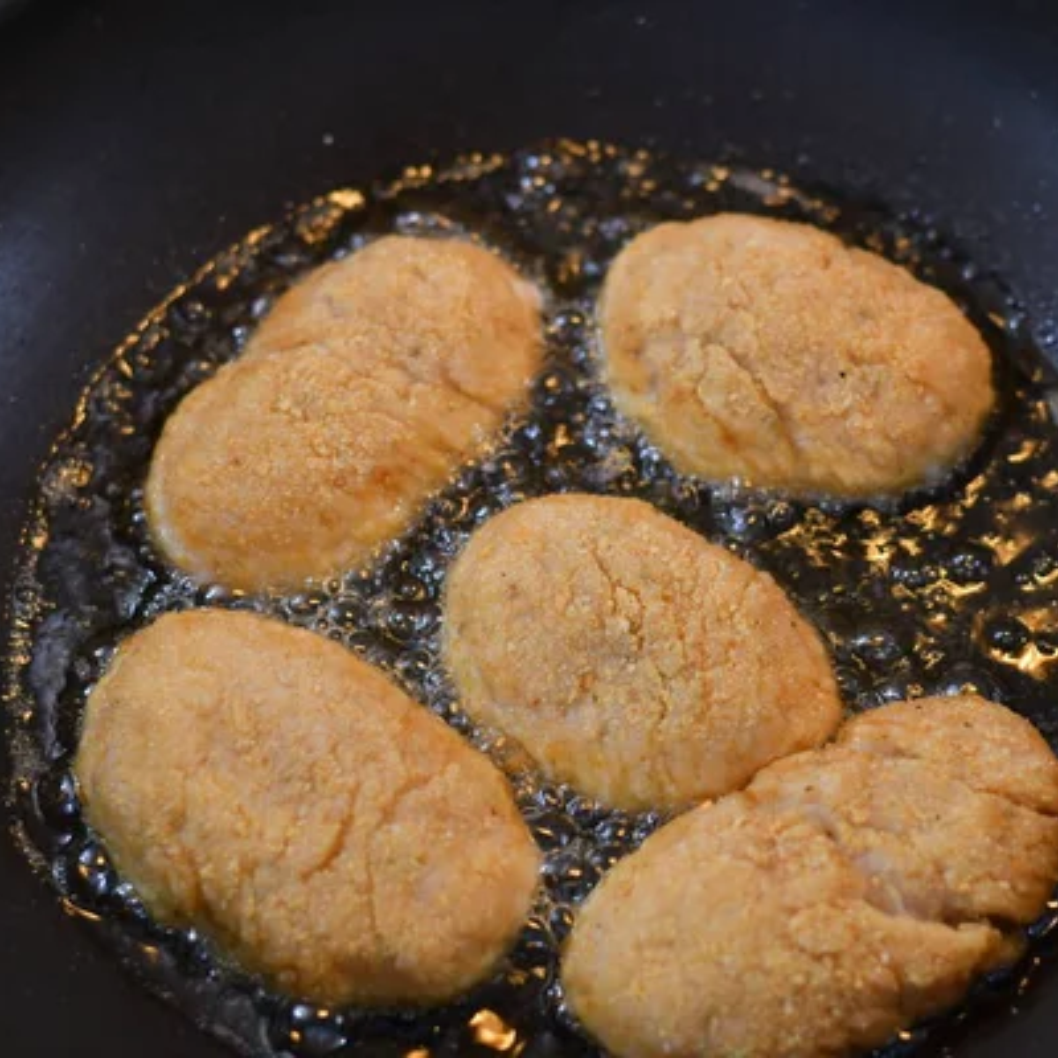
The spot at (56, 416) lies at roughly 500 millimeters from the camera.
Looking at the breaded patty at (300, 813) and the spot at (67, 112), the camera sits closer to the breaded patty at (300, 813).
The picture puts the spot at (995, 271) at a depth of 532 millimeters.
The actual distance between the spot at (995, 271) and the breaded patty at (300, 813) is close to 208 millimeters.
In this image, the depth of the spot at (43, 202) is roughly 504 millimeters.
